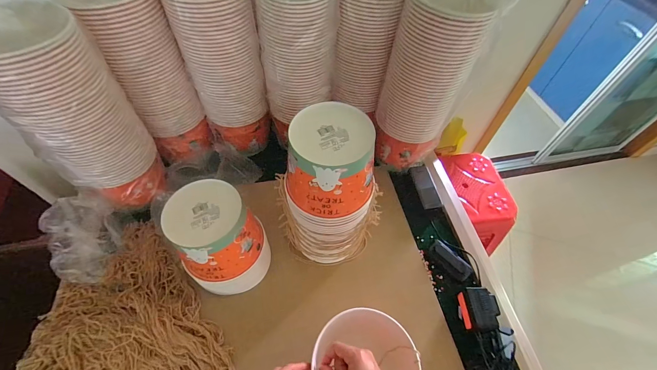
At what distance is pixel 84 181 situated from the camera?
0.586 metres

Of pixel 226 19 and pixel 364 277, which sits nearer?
pixel 226 19

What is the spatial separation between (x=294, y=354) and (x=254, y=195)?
0.362 meters

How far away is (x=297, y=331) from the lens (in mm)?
594

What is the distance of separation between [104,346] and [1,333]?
1.091 meters

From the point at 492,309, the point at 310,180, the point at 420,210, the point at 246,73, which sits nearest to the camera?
the point at 310,180

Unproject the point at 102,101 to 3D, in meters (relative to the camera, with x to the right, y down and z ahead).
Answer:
(-0.394, -0.145, 0.511)

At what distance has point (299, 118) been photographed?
44.8 centimetres

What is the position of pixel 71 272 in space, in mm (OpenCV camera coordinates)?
(-512, 173, 583)

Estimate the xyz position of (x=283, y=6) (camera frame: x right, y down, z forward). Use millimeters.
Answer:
(-78, -312, 512)

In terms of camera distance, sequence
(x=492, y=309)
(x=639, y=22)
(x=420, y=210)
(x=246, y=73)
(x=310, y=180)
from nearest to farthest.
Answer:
(x=310, y=180) → (x=492, y=309) → (x=246, y=73) → (x=420, y=210) → (x=639, y=22)

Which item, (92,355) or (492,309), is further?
(492,309)

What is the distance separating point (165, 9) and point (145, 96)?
0.565ft

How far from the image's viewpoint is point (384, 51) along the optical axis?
640 mm

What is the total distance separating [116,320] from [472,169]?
1105 mm

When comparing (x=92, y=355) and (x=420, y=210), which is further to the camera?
(x=420, y=210)

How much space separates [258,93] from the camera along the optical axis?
2.299 feet

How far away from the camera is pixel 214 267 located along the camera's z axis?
50.8 cm

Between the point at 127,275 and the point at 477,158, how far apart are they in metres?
1.132

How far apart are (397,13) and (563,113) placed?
2321 mm

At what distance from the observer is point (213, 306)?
0.607 m

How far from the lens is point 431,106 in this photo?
2.063 feet

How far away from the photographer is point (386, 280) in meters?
0.663
